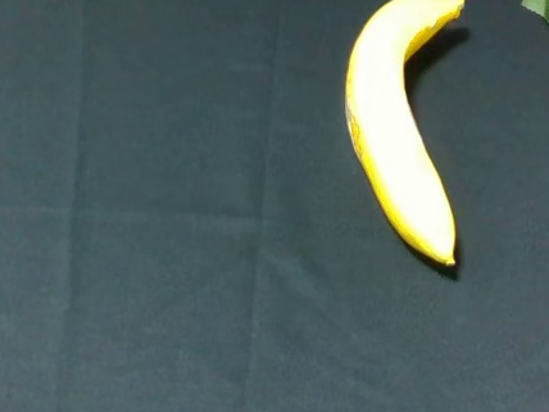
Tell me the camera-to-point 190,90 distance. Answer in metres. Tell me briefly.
That's 0.460 m.
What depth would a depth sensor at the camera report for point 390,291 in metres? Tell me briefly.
0.390 m or so.
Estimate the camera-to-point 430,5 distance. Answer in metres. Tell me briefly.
It's 0.466 m away.
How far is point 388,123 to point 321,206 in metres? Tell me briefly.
About 0.056 m, straight-line.
